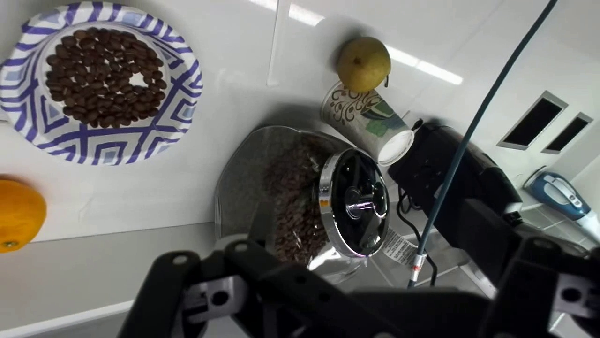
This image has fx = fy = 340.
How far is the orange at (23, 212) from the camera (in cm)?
30.2
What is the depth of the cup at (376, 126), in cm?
46.3
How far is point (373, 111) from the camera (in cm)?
44.3
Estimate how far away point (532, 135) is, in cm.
112.4
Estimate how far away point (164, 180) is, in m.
0.425
